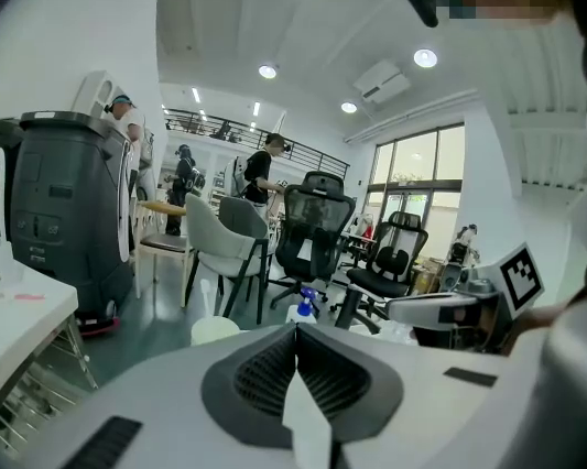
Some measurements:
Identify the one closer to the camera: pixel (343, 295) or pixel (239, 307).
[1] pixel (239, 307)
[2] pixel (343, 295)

1

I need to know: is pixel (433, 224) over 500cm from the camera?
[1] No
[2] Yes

1

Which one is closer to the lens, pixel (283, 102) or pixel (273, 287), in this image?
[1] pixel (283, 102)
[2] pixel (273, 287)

2

